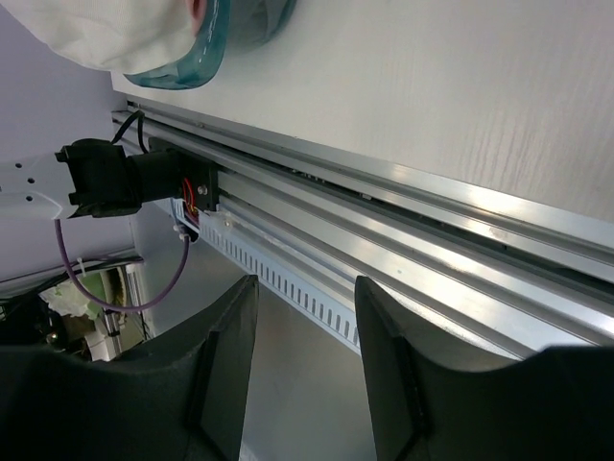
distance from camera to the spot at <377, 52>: 246 mm
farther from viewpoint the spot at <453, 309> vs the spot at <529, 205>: the spot at <453, 309>
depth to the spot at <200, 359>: 74 mm
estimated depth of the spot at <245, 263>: 450 mm
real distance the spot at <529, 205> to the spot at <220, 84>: 328 mm
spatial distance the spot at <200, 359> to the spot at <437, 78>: 210 mm
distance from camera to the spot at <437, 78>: 220 mm
